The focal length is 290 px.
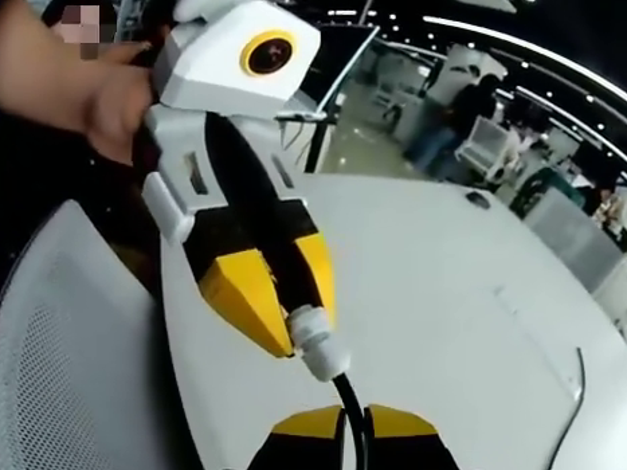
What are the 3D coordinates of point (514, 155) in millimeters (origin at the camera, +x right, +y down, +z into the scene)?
(2248, -999, 2572)

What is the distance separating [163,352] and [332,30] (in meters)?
0.770

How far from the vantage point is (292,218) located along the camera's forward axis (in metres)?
0.143

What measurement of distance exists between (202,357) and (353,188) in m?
0.521

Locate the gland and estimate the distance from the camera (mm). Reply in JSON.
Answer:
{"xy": [320, 343], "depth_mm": 110}

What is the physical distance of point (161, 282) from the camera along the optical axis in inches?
13.43

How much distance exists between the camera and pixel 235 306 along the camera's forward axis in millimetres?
108

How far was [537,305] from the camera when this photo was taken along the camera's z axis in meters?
0.499

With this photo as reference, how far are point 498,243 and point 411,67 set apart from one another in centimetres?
455.0

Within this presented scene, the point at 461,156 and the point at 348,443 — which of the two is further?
the point at 461,156

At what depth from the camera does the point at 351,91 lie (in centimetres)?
456.9

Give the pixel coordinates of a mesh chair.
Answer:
[65,406]

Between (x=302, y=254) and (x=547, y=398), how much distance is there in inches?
19.64

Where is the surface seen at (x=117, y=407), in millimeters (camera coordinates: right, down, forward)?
(-201, 158, 192)

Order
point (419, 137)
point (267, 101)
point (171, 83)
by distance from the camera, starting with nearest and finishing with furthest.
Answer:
point (171, 83) < point (267, 101) < point (419, 137)

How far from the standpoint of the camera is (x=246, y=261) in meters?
0.112

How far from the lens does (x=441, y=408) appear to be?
27.5cm

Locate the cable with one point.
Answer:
[360, 450]

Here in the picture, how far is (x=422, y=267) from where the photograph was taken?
0.496 meters

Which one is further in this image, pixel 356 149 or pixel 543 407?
pixel 356 149
